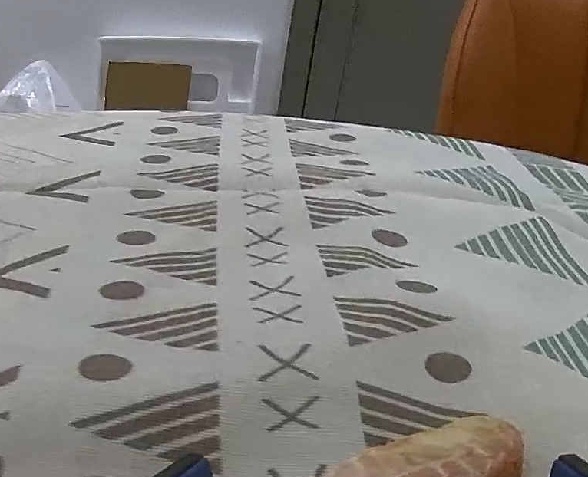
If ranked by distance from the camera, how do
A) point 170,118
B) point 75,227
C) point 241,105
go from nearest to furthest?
point 75,227 < point 170,118 < point 241,105

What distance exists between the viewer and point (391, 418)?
0.595 ft

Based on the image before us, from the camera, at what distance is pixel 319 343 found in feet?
0.666

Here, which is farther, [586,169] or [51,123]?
[586,169]

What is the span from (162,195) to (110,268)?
7.3 centimetres

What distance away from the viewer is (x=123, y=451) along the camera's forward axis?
15.9 centimetres

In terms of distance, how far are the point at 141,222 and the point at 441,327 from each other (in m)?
0.152

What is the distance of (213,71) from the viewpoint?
1529 millimetres

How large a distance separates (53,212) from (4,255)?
4.2cm

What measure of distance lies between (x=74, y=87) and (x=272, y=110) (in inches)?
23.10

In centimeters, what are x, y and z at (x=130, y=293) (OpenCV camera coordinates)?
(-6.6, 2.0, 22.3)

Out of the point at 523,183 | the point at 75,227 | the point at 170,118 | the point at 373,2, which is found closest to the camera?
the point at 75,227

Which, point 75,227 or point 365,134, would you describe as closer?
point 75,227

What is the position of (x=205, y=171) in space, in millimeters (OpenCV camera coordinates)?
(-52, -40, 331)

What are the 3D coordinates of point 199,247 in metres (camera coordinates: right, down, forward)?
(-0.043, 0.003, 0.260)

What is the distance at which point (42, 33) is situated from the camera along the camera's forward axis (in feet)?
4.803

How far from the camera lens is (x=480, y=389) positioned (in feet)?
0.640

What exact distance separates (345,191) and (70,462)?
215mm

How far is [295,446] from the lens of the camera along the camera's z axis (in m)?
0.169

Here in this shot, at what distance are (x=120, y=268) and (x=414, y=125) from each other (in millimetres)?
1493

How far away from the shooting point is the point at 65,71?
1.522 m

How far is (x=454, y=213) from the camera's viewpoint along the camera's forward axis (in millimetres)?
313

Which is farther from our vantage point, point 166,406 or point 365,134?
point 365,134
